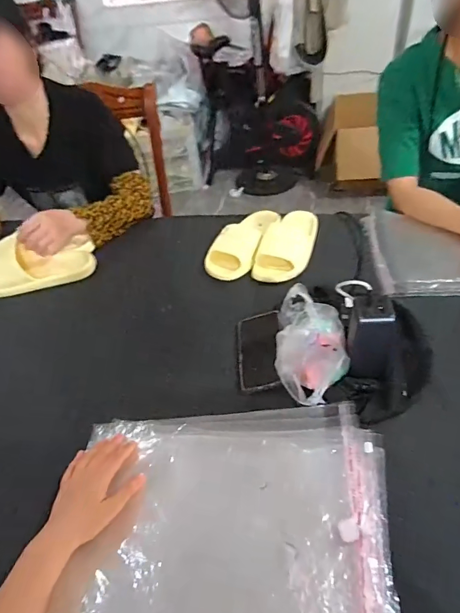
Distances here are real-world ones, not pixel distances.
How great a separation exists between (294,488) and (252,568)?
0.101 m

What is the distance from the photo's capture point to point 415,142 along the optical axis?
93.2cm

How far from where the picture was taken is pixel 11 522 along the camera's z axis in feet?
2.462

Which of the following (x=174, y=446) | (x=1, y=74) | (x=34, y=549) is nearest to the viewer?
(x=34, y=549)

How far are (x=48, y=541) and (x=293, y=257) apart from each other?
640 millimetres

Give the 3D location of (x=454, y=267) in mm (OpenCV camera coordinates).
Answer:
(492, -78, 859)

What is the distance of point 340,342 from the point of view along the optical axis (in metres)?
0.619

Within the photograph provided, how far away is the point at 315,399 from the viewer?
510 mm

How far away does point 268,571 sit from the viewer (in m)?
0.386

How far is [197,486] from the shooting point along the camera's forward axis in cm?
46.7

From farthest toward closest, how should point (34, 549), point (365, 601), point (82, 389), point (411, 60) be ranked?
point (411, 60) > point (82, 389) > point (34, 549) > point (365, 601)

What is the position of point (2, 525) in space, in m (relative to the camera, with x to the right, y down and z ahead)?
(-0.459, 0.443, 0.747)

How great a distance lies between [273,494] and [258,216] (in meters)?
0.668

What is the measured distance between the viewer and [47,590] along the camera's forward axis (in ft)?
1.293

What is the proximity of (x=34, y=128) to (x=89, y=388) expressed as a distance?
717 mm

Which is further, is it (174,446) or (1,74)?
(1,74)

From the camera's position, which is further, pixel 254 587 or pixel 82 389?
pixel 82 389

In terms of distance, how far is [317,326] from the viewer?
645 millimetres

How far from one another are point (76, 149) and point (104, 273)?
0.491 m

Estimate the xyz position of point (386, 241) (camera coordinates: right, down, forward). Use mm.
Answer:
(398, -157, 1012)

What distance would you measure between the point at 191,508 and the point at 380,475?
237 millimetres

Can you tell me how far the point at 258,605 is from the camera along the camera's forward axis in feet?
1.191

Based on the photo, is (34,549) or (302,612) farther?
(34,549)
